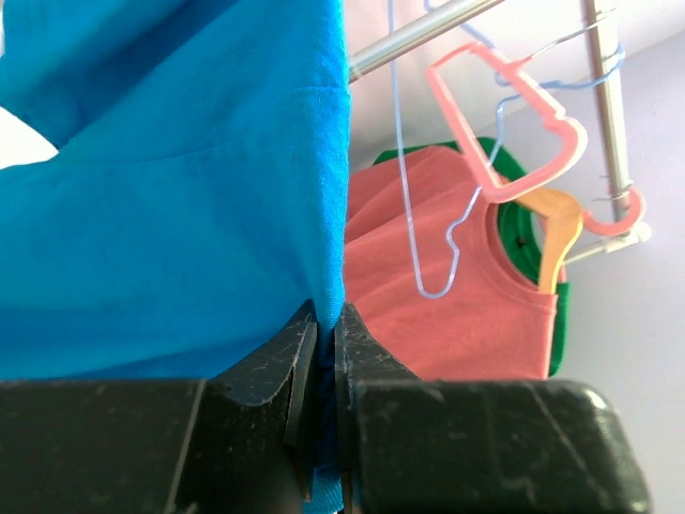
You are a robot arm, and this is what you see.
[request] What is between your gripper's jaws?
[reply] Part of a blue cloth
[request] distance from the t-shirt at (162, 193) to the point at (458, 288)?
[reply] Somewhere around 47 cm.
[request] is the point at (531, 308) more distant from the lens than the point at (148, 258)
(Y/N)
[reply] Y
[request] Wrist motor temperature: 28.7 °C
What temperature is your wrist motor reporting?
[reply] My wrist motor is reporting 28.7 °C.
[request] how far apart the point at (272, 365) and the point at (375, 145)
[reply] Close to 80 cm.
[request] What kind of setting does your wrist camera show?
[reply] It shows a metal clothes rack with hangers near a pale wall.
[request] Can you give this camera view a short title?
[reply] Handling Laundry at the Rack
